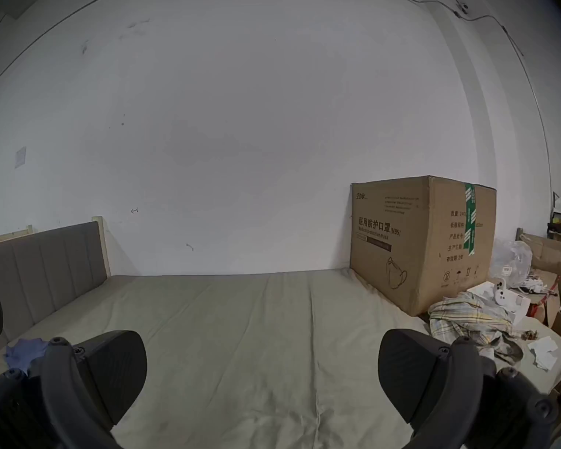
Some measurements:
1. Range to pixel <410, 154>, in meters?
~1.184 m.
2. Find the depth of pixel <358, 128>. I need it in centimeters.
~112.3 cm.
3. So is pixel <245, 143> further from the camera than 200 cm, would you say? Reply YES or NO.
NO.
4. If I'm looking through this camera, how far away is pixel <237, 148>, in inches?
~41.5 in.
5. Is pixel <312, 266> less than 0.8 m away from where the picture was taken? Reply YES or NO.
NO.
